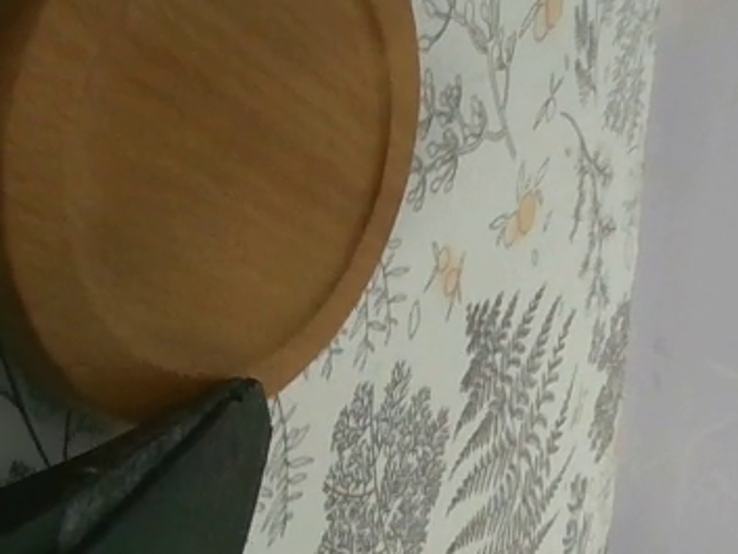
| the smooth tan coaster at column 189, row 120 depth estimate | 13.3 centimetres. |
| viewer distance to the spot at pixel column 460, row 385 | 25.0 centimetres. |
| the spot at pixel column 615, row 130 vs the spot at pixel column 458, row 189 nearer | The spot at pixel column 458, row 189. |
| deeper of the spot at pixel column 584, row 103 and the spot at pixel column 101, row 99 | The spot at pixel column 584, row 103. |
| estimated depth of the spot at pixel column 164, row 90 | 12.8 centimetres. |
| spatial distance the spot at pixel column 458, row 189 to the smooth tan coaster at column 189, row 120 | 9.8 centimetres. |
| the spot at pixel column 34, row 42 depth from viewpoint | 11.0 centimetres. |
